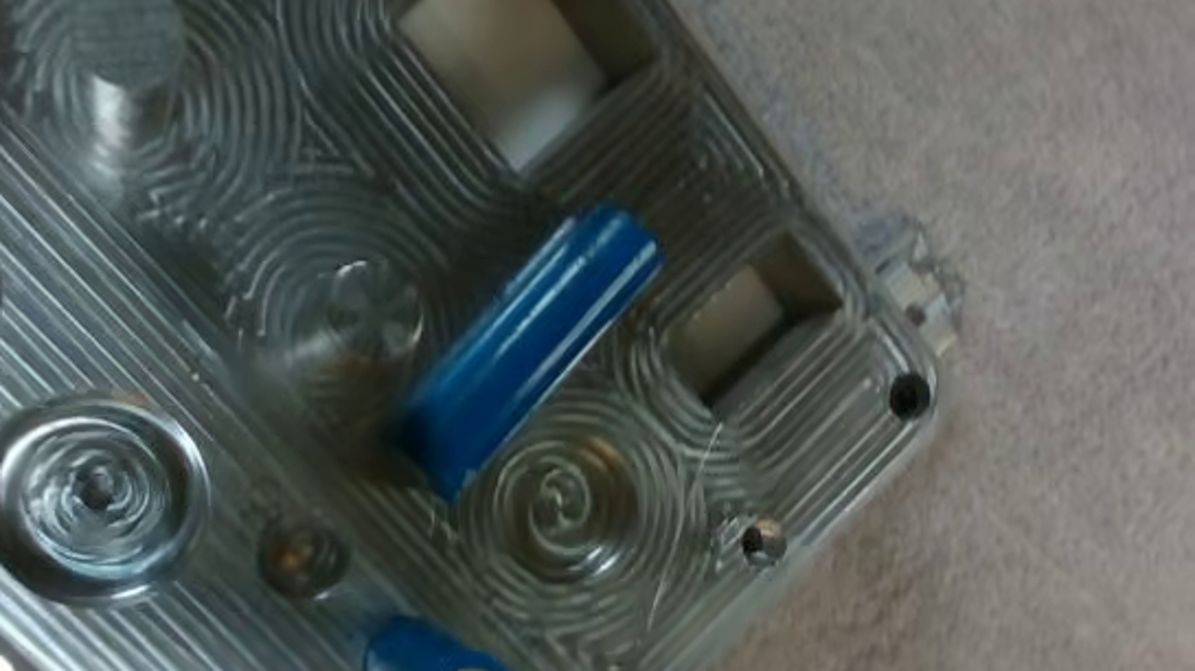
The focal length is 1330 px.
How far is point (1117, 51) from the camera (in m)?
0.38
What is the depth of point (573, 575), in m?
0.28
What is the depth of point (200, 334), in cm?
25.1
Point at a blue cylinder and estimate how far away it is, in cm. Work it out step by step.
Position in the image: (588, 275)
Edge pixels: (417, 462), (635, 222)
Size in pixels = sqrt((635 - 417)^2 + (462 - 222)^2) = 324 px
True size ≈ 6.1 cm
Depth = focal length * true size / size in pixels = 1330 * 6.1 / 324 = 25.0 cm
